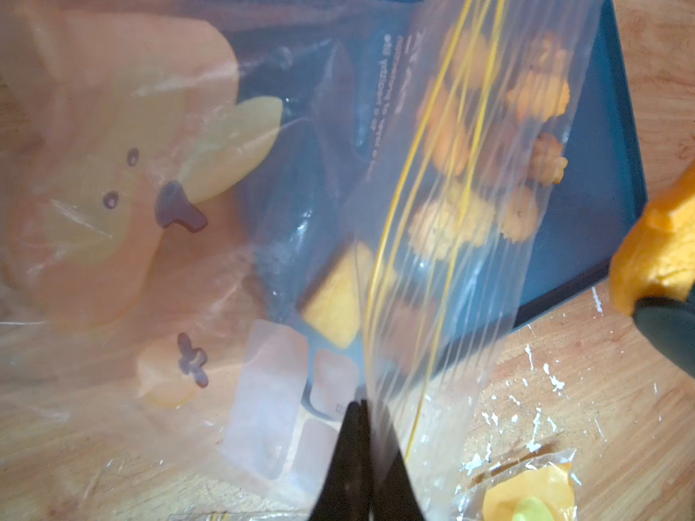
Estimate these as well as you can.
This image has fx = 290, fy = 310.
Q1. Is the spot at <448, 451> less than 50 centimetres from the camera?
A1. Yes.

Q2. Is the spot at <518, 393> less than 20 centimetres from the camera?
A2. No.

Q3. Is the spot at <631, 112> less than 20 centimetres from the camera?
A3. No.

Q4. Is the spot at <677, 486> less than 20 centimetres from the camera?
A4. No.

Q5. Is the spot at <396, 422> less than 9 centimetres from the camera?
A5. No.

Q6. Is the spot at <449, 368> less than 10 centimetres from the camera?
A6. No.

